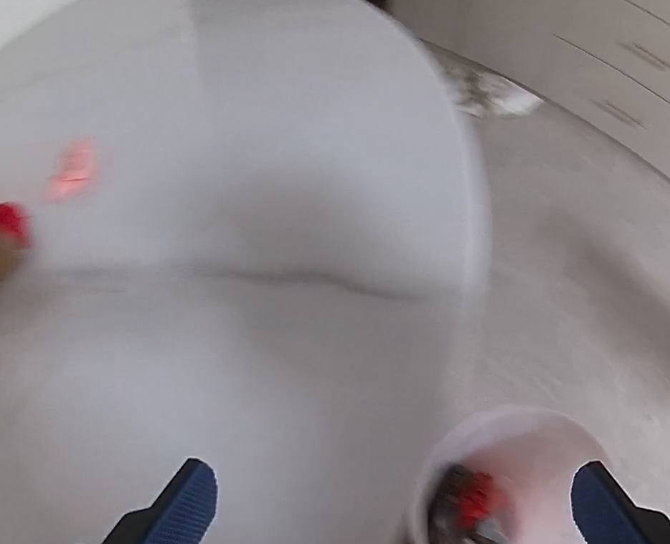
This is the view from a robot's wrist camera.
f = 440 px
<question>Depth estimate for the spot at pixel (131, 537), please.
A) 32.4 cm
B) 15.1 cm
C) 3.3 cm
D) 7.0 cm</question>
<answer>D</answer>
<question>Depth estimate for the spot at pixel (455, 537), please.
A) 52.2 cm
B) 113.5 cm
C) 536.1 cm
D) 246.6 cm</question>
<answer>A</answer>
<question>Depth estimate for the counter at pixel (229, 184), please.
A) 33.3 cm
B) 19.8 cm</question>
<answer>A</answer>
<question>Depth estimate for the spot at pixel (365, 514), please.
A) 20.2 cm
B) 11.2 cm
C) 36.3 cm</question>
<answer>A</answer>
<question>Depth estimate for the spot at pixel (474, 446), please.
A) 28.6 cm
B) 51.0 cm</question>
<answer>B</answer>
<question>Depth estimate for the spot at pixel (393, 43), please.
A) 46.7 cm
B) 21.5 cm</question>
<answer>A</answer>
